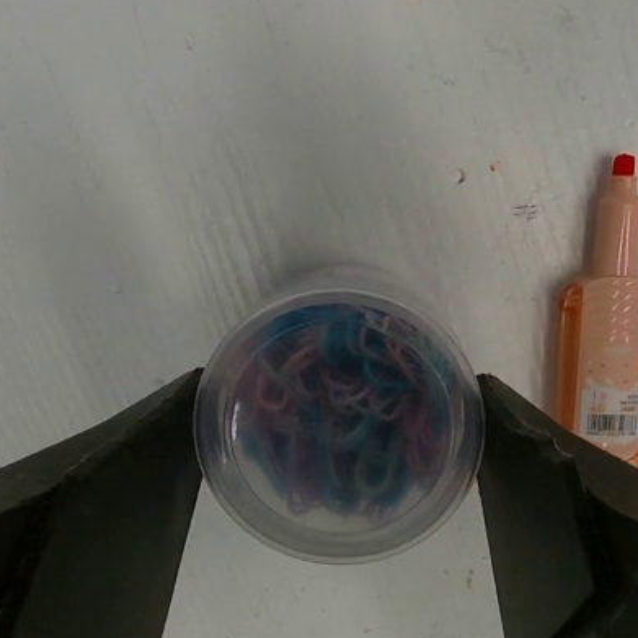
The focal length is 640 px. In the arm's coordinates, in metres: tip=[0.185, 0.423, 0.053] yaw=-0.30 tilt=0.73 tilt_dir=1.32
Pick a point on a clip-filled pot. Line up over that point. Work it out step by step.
Clip-filled pot: pixel (340, 405)
Where the gripper would land: (340, 387)
Offset right in the picture ≈ 0.001 m
Offset up in the picture ≈ -0.001 m
Picture right, in the arm's axes = (cos(yaw), sin(yaw)) = (cos(-0.30), sin(-0.30)) = (0.955, -0.296)
Picture up, in the arm's axes = (-sin(yaw), cos(yaw)) = (0.296, 0.955)
Move = offset right * picture right + offset up * picture up = 0.001 * (0.955, -0.296) + (-0.001) * (0.296, 0.955) = (0.001, -0.001) m
Goal = tip + move = (0.185, 0.423) + (0.001, -0.001) = (0.186, 0.422) m
Distance to move = sqrt(0.001^2 + (-0.001)^2) = 0.001 m
Lined up already (within 0.02 m)? 0.001 < 0.02, so yes
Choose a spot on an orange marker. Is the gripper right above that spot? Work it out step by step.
Orange marker: pixel (609, 332)
Where the gripper would land: (340, 387)
Offset right in the picture ≈ 0.067 m
Offset up in the picture ≈ 0.010 m
Picture right, in the arm's axes = (cos(yaw), sin(yaw)) = (cos(-0.30), sin(-0.30)) = (0.955, -0.296)
Picture up, in the arm's axes = (-sin(yaw), cos(yaw)) = (0.296, 0.955)
Move = offset right * picture right + offset up * picture up = 0.067 * (0.955, -0.296) + 0.010 * (0.296, 0.955) = (0.067, -0.010) m
Goal = tip + move = (0.185, 0.423) + (0.067, -0.010) = (0.252, 0.413) m
Distance to move = sqrt(0.067^2 + (-0.010)^2) = 0.068 m
Lined up (within 0.02 m)? 0.068 >= 0.02, so no
